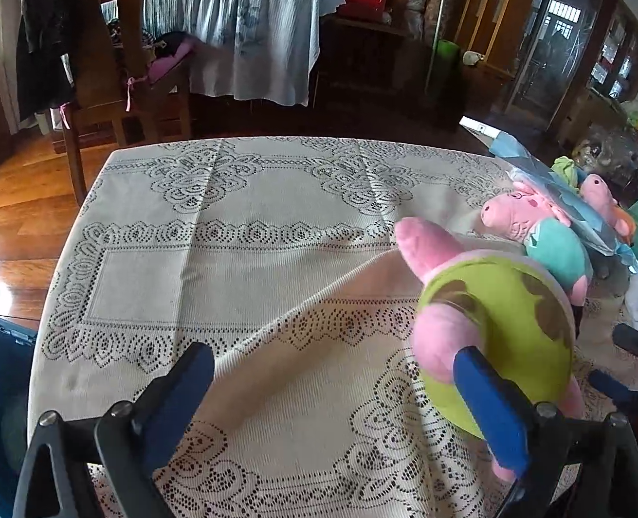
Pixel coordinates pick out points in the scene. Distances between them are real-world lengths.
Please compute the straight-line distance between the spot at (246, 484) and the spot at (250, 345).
4.6 inches
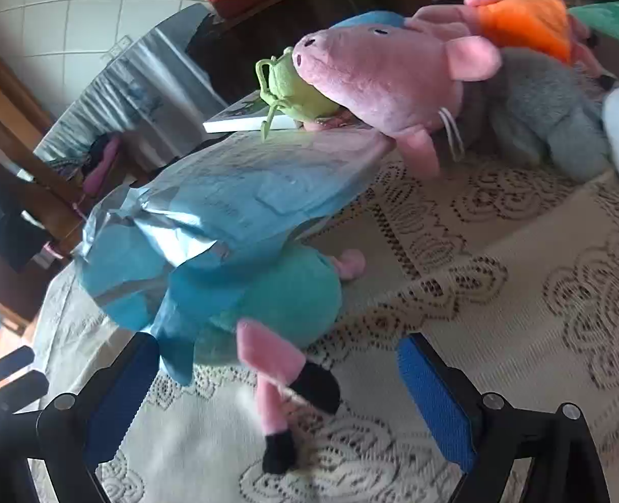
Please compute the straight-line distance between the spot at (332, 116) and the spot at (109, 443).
9.3 inches
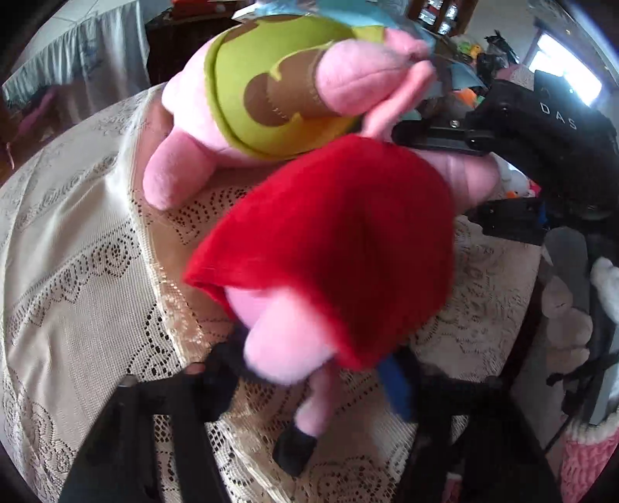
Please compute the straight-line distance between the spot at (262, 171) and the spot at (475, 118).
6.2 inches
